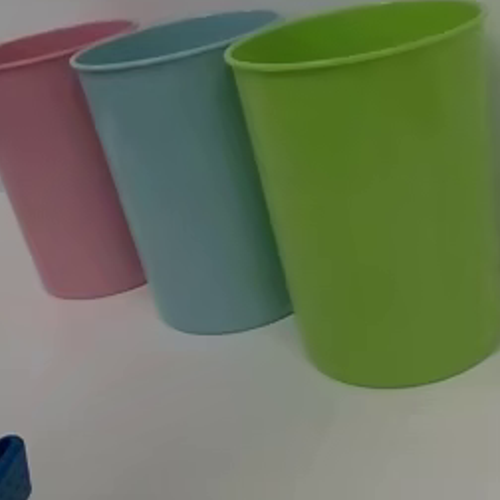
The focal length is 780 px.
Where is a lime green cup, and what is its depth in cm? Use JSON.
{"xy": [375, 165], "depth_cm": 44.9}
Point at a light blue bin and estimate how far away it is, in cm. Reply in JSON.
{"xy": [169, 120], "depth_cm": 53.5}
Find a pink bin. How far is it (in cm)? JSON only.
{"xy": [38, 125], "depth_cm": 64.3}
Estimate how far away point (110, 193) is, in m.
0.676
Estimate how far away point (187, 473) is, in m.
0.480
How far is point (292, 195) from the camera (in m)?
0.484
